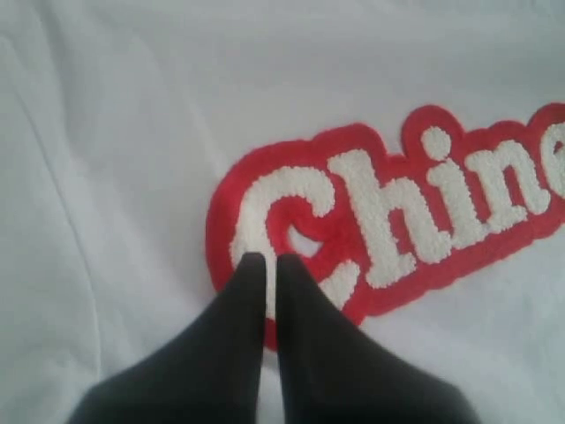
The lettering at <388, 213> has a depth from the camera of 20 centimetres.
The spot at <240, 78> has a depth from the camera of 19 centimetres.
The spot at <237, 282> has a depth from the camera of 9 centimetres.
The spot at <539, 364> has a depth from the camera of 22 centimetres.
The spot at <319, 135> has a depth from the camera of 20 centimetres.
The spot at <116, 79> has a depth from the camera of 17 centimetres.
